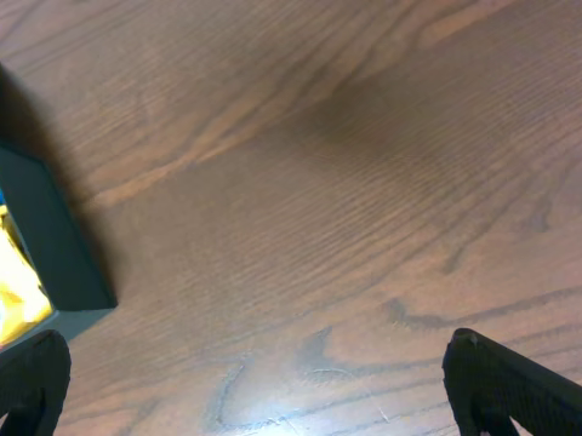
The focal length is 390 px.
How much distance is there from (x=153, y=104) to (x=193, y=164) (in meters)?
0.080

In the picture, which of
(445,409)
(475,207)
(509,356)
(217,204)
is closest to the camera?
(509,356)

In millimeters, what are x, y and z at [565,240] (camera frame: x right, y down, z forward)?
(200, 16, 308)

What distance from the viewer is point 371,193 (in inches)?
13.16

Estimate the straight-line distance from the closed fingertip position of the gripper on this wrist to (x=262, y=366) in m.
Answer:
0.242

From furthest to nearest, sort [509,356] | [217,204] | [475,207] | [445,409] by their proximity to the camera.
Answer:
[217,204] → [475,207] → [445,409] → [509,356]

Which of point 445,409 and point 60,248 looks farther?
point 60,248

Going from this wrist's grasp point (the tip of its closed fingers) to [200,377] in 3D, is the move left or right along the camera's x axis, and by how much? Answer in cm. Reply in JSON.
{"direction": "left", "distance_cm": 6.6}

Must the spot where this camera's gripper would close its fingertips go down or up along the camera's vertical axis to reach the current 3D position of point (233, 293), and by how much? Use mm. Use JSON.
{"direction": "down", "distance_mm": 30}

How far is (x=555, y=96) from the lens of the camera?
0.329 m

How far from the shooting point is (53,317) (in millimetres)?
281

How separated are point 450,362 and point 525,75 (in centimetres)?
31.9

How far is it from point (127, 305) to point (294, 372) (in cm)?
15.9

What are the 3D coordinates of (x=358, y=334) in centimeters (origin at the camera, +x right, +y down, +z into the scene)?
(5.2, 9.2, 31.5)

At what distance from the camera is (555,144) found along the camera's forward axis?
322 millimetres

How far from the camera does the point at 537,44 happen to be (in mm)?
338

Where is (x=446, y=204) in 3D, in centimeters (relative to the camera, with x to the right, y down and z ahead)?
(12.2, -1.1, 32.4)

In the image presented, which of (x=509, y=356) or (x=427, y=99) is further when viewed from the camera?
(x=427, y=99)

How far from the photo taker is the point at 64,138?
1.275 ft

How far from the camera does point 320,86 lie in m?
0.359

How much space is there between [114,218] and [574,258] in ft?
1.246

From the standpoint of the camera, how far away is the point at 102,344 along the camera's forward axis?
1.123 ft

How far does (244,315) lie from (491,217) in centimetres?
21.0

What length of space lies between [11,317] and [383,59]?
375 millimetres

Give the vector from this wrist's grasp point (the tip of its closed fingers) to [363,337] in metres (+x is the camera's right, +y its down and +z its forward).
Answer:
(0.065, 0.059, 0.220)

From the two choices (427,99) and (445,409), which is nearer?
(445,409)

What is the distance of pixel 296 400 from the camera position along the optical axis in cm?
31.2
